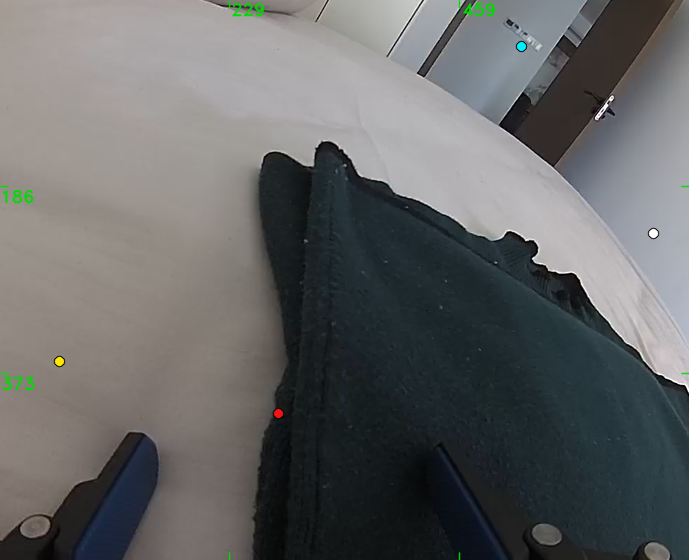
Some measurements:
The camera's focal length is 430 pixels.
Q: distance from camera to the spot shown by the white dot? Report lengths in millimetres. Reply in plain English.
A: The photo places the spot shown by the white dot at a depth of 1439 millimeters.
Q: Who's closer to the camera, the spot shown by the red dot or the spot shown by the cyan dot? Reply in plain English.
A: In the depth comparison of the spot shown by the red dot and the spot shown by the cyan dot, the closer one is the spot shown by the red dot.
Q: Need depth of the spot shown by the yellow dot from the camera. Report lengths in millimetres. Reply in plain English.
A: From the lens, the spot shown by the yellow dot is about 98 millimeters away.
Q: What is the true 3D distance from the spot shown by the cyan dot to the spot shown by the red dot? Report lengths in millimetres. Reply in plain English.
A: The spot shown by the red dot lies at a distance from the spot shown by the cyan dot of about 3787 millimeters.
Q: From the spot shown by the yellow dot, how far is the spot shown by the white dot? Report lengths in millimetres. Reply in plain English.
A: The straight-line distance between the spot shown by the yellow dot and the spot shown by the white dot is 1937 millimeters.
